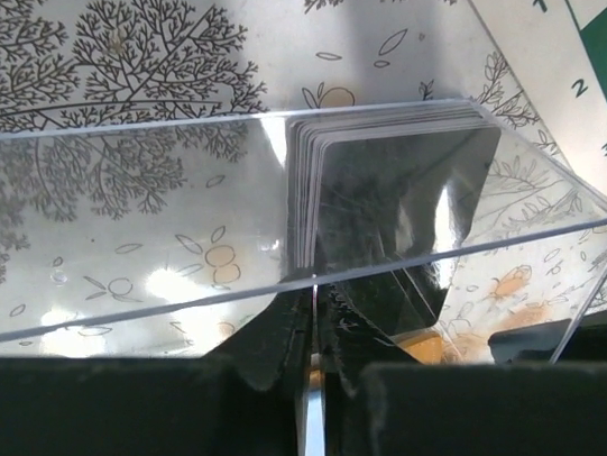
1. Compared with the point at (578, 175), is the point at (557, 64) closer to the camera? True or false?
True
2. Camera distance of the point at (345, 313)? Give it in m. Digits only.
0.105
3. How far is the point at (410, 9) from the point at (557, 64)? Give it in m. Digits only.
0.056
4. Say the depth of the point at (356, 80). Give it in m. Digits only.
0.130
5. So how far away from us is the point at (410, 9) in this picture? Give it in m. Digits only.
0.121
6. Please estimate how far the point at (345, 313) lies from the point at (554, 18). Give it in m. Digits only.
0.105
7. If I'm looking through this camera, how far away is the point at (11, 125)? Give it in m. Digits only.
0.113
